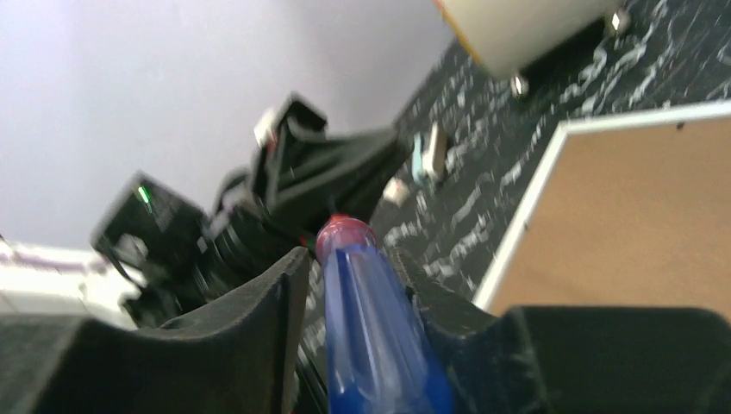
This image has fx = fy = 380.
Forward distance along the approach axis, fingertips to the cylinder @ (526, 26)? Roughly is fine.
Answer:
Something like 35 centimeters.
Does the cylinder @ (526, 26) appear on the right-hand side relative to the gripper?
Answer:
Yes.
